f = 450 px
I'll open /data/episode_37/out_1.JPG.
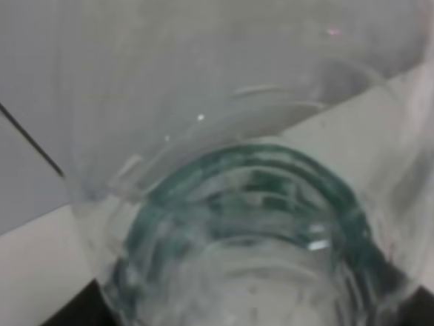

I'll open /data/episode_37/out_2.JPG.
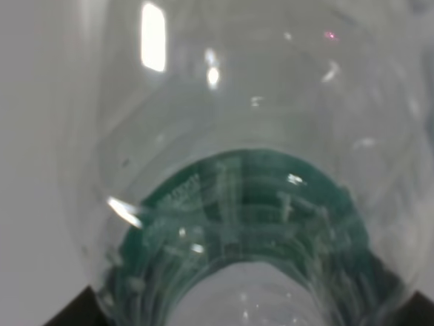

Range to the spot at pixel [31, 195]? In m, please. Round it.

The scene depth at the spot at pixel [31, 195] is 0.31 m.

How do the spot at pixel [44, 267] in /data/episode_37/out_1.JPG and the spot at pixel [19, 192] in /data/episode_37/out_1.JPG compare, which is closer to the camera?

The nearer to the camera, of the spot at pixel [44, 267] in /data/episode_37/out_1.JPG and the spot at pixel [19, 192] in /data/episode_37/out_1.JPG, is the spot at pixel [44, 267] in /data/episode_37/out_1.JPG.

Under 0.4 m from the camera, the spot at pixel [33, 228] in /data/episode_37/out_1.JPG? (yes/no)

Yes.

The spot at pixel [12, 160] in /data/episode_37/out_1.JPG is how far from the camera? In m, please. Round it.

The distance from the camera to the spot at pixel [12, 160] in /data/episode_37/out_1.JPG is 0.31 m.

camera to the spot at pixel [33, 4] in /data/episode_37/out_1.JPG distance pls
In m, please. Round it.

From the lens, the spot at pixel [33, 4] in /data/episode_37/out_1.JPG is about 0.24 m away.

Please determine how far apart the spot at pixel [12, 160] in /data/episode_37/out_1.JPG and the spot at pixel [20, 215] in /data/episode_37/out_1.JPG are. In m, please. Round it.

The real-world distance between the spot at pixel [12, 160] in /data/episode_37/out_1.JPG and the spot at pixel [20, 215] in /data/episode_37/out_1.JPG is approximately 0.04 m.

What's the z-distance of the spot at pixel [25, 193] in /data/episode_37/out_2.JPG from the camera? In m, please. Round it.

Along the camera's viewing axis, the spot at pixel [25, 193] in /data/episode_37/out_2.JPG is 0.31 m out.

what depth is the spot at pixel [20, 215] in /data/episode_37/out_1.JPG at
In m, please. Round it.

The spot at pixel [20, 215] in /data/episode_37/out_1.JPG lies at roughly 0.32 m from the camera.

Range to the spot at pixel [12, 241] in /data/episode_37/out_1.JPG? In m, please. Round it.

The camera sees the spot at pixel [12, 241] in /data/episode_37/out_1.JPG at a depth of 0.28 m.

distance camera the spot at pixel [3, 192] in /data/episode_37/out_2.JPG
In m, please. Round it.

The distance between the lens and the spot at pixel [3, 192] in /data/episode_37/out_2.JPG is 0.31 m.

